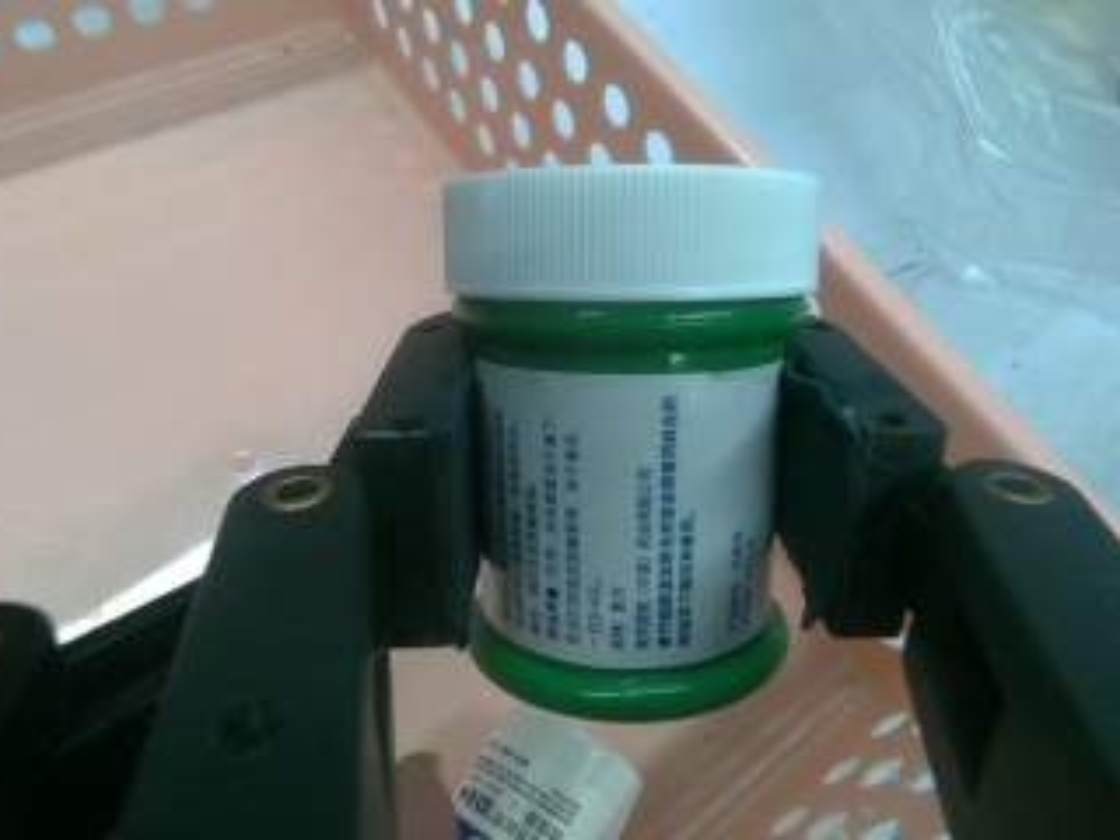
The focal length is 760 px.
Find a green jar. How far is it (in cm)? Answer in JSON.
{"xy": [631, 271], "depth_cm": 8.1}
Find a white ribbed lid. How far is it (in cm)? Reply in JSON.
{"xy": [565, 232], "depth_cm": 8.2}
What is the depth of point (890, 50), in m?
0.29
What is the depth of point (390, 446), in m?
0.08
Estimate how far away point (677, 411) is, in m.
0.09
